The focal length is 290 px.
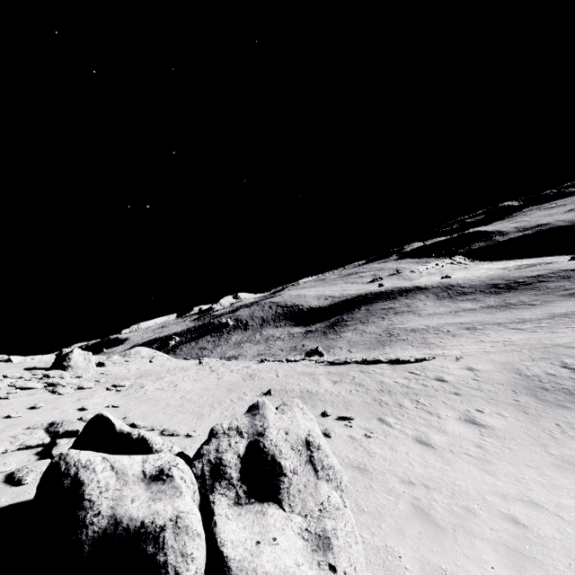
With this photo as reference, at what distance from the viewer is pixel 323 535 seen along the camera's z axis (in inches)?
219

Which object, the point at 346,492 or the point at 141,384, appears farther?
the point at 141,384

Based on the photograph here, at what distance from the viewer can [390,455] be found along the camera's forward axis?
997 centimetres

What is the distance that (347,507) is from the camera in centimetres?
663

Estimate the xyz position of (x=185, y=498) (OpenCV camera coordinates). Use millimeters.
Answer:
(-1821, 3761, 5133)

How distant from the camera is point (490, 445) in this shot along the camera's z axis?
10578 mm

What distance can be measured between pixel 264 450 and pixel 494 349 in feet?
95.4

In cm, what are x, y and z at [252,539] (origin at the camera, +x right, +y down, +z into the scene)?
(-64, 453, 517)

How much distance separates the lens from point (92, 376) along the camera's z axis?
24.1 meters

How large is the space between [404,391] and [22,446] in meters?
17.1

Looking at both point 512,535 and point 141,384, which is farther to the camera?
point 141,384

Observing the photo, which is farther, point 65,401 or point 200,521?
point 65,401

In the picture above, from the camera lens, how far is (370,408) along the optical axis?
1452 cm

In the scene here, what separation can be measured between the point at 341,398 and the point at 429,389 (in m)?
5.07

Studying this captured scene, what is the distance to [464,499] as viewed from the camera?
7.55m

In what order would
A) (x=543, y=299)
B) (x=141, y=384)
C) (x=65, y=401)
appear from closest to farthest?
(x=65, y=401) < (x=141, y=384) < (x=543, y=299)

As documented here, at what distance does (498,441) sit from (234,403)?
1211cm

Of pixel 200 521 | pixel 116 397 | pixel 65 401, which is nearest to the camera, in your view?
pixel 200 521

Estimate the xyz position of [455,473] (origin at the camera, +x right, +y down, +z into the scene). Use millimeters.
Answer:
(5104, 5679, 8758)

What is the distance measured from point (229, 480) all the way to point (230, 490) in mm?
189

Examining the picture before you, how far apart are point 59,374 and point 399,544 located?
2607 centimetres

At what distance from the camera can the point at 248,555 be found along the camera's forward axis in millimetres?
4895

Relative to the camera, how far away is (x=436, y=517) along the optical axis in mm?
6895
